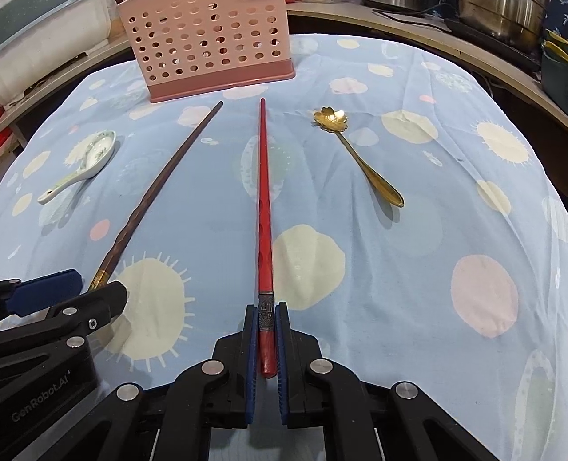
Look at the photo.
What's the extra depth of pixel <261, 45> beyond pixel <318, 131>? I need it in cm. Return JSON.
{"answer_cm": 4.4}
Distance of the gold flower spoon at <355, 156> from the lens? I need it in cm. Return JSON.
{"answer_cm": 18.5}
Roughly how far is pixel <318, 131> from the pink holder at <208, 32> in the actual scene? I need it in cm. Return JSON.
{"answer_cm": 17.2}
Which one is deeper in the image, the pink holder at <208, 32> or pixel <236, 240>? Return JSON.
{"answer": "pink holder at <208, 32>"}
the red chopstick at <264, 196> or pixel <261, 61> nearer to camera
Return JSON.
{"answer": "red chopstick at <264, 196>"}
